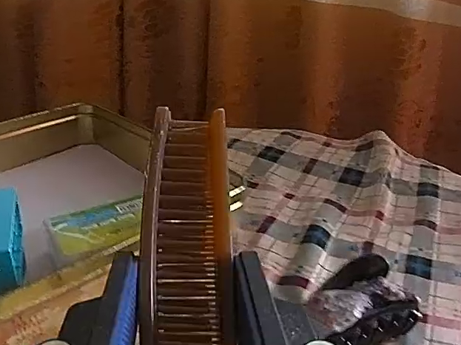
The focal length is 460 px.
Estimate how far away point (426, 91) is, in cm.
60.9
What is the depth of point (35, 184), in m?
0.36
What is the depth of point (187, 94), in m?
0.78
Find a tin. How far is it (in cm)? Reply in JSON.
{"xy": [27, 135], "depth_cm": 37.9}
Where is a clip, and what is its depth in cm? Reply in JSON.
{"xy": [360, 304], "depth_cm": 21.4}
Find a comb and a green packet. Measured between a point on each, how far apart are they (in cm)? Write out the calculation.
Comb: at (188, 266), depth ≈ 11.3 cm
Green packet: at (95, 224), depth ≈ 26.8 cm
Offset in the image plane ≈ 5.6 cm
Depth offset = 26.8 - 11.3 = 15.5 cm
Straight-line distance = √(offset in the image plane² + depth offset²) = √(5.6² + 15.5²) = 16.5 cm
